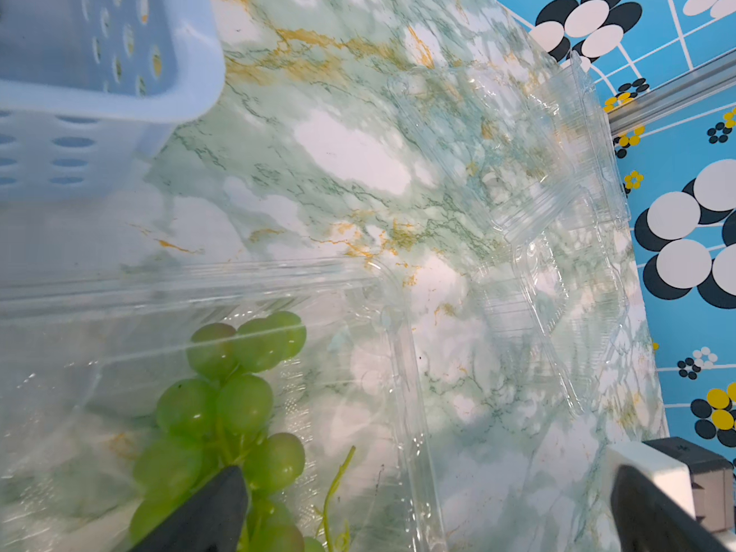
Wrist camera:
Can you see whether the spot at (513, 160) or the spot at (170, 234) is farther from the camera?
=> Looks like the spot at (513, 160).
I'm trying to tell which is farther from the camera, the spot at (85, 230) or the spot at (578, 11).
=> It's the spot at (578, 11).
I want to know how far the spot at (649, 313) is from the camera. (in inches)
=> The camera is 24.3 inches from the spot at (649, 313).
